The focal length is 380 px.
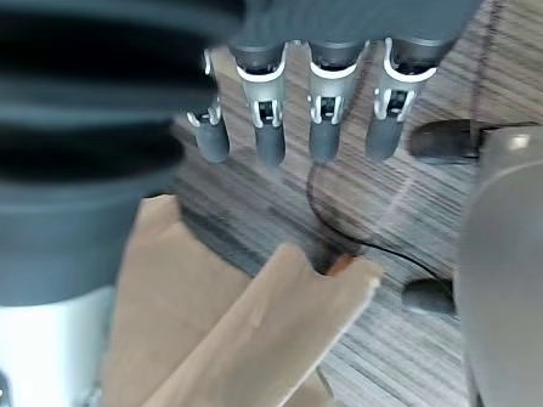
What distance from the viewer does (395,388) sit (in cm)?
77.1

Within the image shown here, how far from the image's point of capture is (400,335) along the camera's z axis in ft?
2.435

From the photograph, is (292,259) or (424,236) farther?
(424,236)

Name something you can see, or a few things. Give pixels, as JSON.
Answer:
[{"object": "beige sheet", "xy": [249, 374]}]

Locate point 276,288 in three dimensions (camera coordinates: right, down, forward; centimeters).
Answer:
(0.7, 11.7, 51.8)

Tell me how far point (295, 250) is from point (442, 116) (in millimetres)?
327

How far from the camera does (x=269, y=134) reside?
0.173 meters

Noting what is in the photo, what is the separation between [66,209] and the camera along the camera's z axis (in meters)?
0.061

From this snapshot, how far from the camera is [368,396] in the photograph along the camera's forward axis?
2.616ft

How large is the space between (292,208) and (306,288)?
0.240 meters

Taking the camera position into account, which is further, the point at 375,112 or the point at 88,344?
the point at 375,112

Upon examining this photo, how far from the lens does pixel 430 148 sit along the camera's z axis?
630 mm

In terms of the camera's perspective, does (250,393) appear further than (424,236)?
No

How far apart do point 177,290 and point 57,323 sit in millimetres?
433

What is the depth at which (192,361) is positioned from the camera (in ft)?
1.418

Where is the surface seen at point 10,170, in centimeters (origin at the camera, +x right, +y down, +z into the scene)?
(-3.8, -0.5, 5.5)

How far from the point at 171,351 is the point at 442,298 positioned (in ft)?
1.571

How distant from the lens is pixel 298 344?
48.0cm
